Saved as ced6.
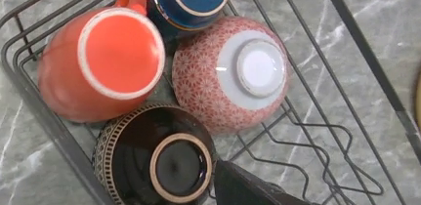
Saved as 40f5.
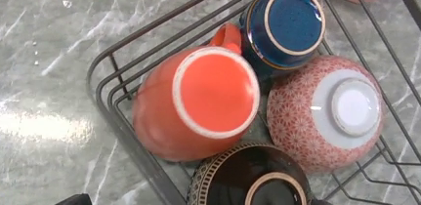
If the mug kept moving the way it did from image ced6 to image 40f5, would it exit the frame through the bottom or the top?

the bottom

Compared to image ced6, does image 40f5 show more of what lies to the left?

yes

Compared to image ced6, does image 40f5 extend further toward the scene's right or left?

left

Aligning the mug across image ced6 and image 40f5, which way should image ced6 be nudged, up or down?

down

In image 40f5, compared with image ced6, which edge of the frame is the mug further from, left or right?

left

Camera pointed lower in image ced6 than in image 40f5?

yes

